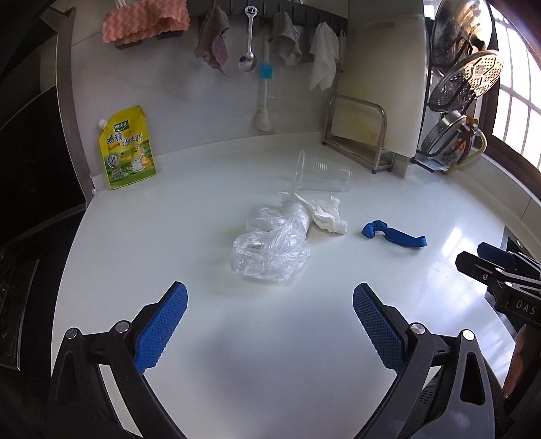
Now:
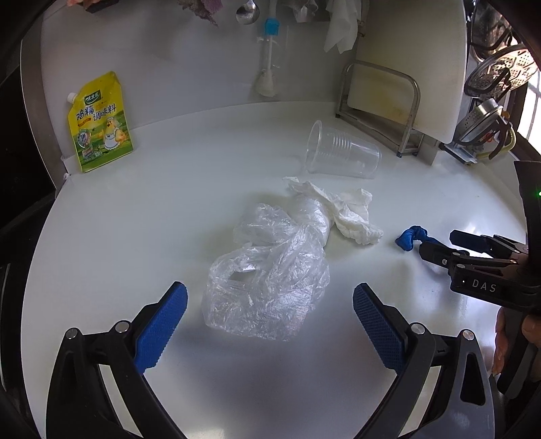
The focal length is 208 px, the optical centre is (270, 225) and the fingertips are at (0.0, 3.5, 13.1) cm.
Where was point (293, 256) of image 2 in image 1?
[285, 235]
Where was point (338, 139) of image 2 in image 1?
[317, 163]
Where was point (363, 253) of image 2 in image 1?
[335, 239]
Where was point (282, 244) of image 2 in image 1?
[277, 229]
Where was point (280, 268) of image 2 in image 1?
[276, 242]
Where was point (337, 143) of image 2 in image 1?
[316, 166]
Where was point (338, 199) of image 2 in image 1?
[313, 202]
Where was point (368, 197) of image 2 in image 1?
[336, 201]
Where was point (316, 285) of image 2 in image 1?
[300, 254]
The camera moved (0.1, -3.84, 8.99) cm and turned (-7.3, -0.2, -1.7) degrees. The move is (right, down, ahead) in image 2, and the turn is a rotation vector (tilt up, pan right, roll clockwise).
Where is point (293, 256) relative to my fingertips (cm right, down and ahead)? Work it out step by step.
In image 1: (285, 235)
Lens distortion: small
With the camera's turn undone = (285, 235) rotated by (7.3, 0.2, 1.7) degrees = (286, 209)
Shift in y = 209 - 256 = -47 px
Pixels from centre = 209 - 225 = -16 px
Depth = (focal length · move down - pixels from centre · move ahead) / shift = (208 · (-3.84) - (-16) · 8.99) / (-47) = (-798.72 - (-143.84)) / (-47) = -654.88 / (-47) = 13.9 cm
Right of the camera = (x - centre x) · depth / focal length = (293 - 270) · 13.9 / 208 = 1.5 cm
Down from the camera = (y - centre y) · depth / focal length = (256 - 225) · 13.9 / 208 = 2.1 cm
Offset = (right, down, depth) - fingertips = (1.5, 2.1, 13.9) - (0.0, 3.5, 13.1) = (1.5, -1.4, 0.8) cm
Would closing now pinch that exact spot? maybe
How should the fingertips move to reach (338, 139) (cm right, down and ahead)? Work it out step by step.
In image 1: (317, 163)
Lens distortion: too large to triangulate
Depth ≈ 23.2 cm
Right of the camera ≈ 8.5 cm
Down from the camera ≈ -10.7 cm
Offset = (right, down, depth) - fingertips = (8.5, -10.7, 23.2) - (0.0, 3.5, 13.1) = (8.5, -14.2, 10.1) cm
Would closing now pinch that exact spot? no
